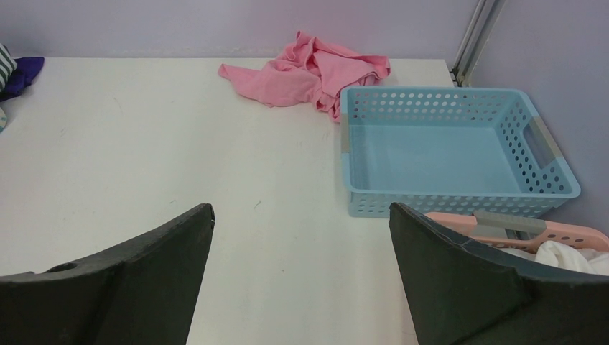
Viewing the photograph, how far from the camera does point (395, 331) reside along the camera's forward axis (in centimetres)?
36.9

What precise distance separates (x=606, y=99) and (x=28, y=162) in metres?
0.869

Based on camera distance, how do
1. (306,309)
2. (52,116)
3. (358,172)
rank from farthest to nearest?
(52,116) → (358,172) → (306,309)

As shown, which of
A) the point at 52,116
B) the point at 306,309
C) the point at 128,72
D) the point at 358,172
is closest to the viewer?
the point at 306,309

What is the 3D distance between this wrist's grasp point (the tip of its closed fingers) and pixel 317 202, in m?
0.334

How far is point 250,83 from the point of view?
1.991 feet

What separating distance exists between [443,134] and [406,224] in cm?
48.7

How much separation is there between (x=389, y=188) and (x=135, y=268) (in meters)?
0.447

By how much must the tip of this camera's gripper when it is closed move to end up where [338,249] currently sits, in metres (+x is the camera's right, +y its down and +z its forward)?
(0.051, 0.088, 0.284)

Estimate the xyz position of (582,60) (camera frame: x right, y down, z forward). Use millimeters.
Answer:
(359, -146, 395)

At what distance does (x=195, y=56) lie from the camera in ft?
2.383

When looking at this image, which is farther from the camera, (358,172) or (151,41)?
(151,41)

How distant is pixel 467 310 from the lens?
0.079 metres

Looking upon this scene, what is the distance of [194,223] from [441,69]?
2.274ft

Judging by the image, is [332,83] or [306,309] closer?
[306,309]

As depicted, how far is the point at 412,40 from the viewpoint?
2.219ft

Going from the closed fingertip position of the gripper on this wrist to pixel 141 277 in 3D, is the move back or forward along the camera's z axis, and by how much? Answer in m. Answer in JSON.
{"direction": "back", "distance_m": 0.065}

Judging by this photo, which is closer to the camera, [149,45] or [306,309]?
[306,309]

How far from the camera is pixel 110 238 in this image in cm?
45.5

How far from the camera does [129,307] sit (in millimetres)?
79

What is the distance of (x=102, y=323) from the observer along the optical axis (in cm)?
6.8

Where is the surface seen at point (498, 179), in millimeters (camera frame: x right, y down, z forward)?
(312, 9, 492)

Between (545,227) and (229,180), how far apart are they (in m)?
0.435

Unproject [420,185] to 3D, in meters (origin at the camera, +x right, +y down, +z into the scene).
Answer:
(0.186, 0.019, 0.490)

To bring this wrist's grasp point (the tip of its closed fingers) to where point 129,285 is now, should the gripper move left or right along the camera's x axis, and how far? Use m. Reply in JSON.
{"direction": "left", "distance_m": 0.043}

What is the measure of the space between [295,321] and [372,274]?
11.6 cm

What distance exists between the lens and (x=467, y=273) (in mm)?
79
